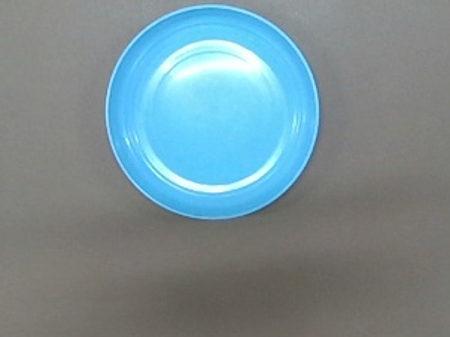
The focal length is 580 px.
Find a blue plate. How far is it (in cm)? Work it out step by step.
Pixel: (212, 106)
Opposite edges: (212, 5), (212, 218)
Size in the image = 218 − 5 = 213 px
Real size ≈ 19.7 cm
Depth = focal length × real size ÷ size in the image = 580 × 19.7 ÷ 213 = 53.6 cm
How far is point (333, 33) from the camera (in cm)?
54.1
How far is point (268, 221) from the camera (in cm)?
57.3
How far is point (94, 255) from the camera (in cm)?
58.6
